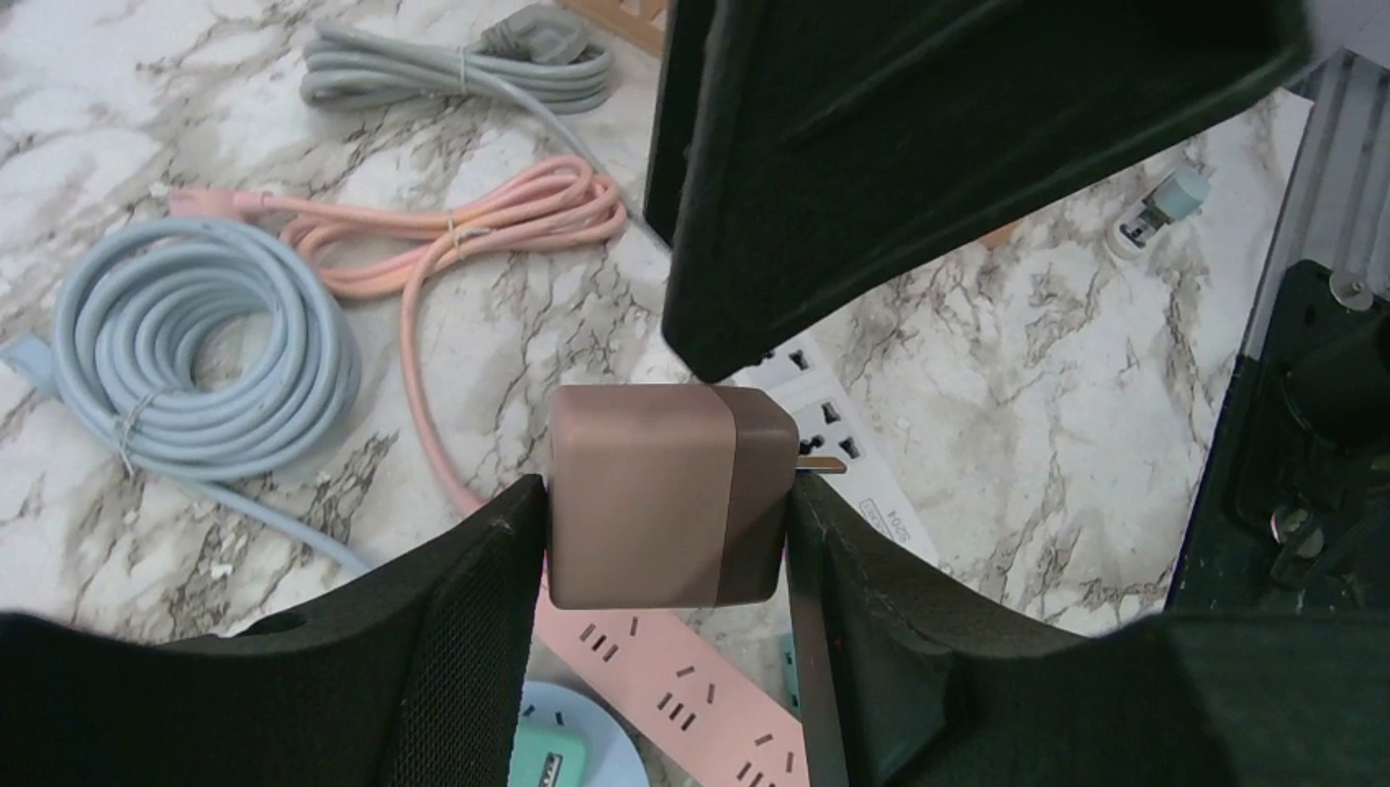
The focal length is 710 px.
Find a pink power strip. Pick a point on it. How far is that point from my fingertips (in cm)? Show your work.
Where the fingertips would meet: at (666, 490), depth ≈ 14.9 cm
Pink power strip: at (682, 696), depth ≈ 29.1 cm
Ahead = object depth - fingertip depth = 29.1 - 14.9 = 14.2 cm
Right of the fingertips ≈ 0.0 cm
Down from the fingertips ≈ 10.2 cm
Distance = √(ahead² + right² + down²) = √(14.2² + 0.0² + 10.2²) = 17.5 cm
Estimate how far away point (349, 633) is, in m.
0.07
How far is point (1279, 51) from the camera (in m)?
0.07
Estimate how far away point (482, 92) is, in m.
0.40
